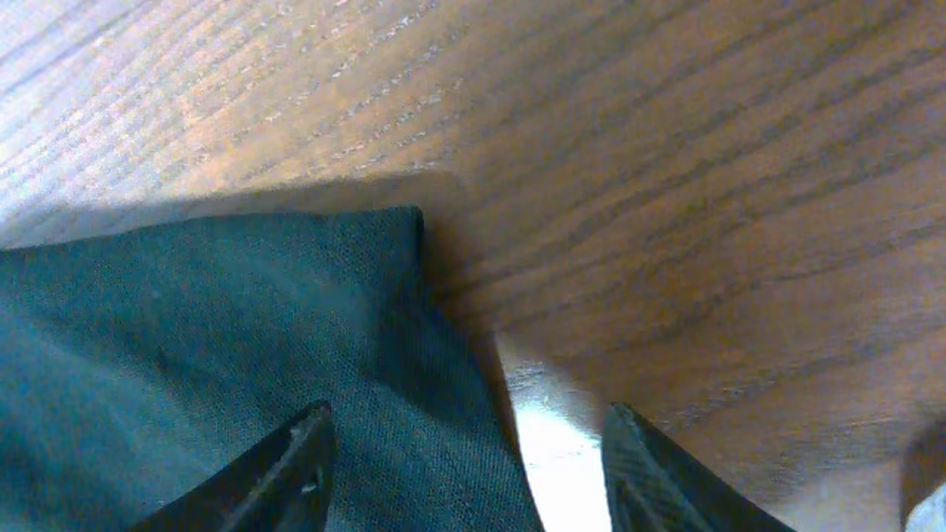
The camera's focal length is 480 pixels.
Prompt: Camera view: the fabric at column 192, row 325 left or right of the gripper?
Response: Hmm, left.

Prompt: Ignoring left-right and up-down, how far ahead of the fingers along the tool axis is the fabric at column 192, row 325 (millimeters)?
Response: Still 35mm.

